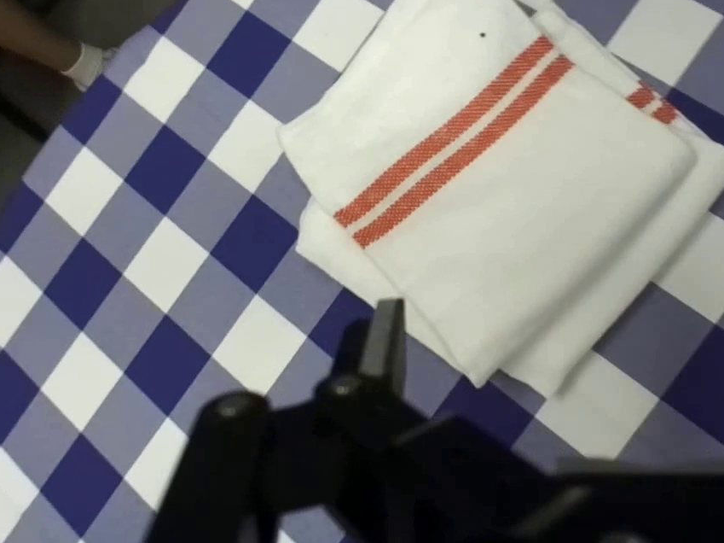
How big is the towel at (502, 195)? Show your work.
True span ≈ 18.2 cm
Endpoints: (350, 64), (593, 274)
Apparent span = √((593 - 350)² + (274 - 64)²) = 321 px
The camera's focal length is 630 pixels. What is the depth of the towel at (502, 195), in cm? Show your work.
Depth = focal length · true span / apparent span = 630 · 18.2 / 321 = 35.7 cm
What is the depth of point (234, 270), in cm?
36.7
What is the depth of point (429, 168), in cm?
34.0
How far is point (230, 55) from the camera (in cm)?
38.6
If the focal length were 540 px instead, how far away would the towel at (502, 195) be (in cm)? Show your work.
Depth = focal length · true span / apparent span = 540 · 18.2 / 321 = 30.6 cm
